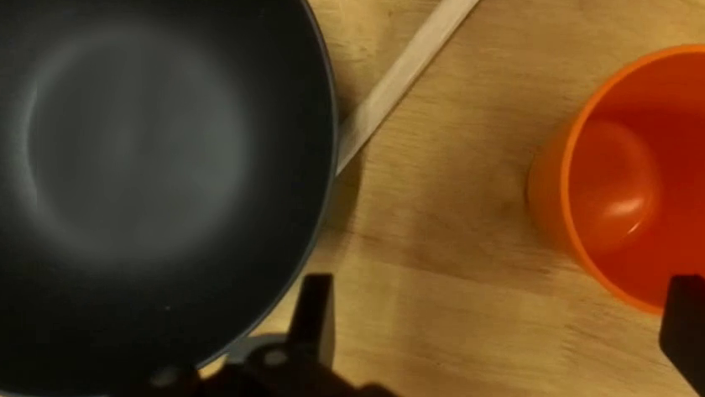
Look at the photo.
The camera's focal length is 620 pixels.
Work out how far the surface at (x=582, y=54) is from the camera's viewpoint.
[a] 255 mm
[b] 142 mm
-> [a]
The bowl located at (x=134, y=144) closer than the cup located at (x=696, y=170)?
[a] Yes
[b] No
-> [b]
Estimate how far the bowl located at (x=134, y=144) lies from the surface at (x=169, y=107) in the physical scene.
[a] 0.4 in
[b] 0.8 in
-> [b]
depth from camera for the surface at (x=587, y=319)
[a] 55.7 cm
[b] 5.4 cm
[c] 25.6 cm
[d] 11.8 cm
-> [c]
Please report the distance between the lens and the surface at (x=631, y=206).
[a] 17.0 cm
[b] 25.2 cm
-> [b]
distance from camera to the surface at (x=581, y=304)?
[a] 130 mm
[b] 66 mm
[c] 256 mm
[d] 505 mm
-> [c]
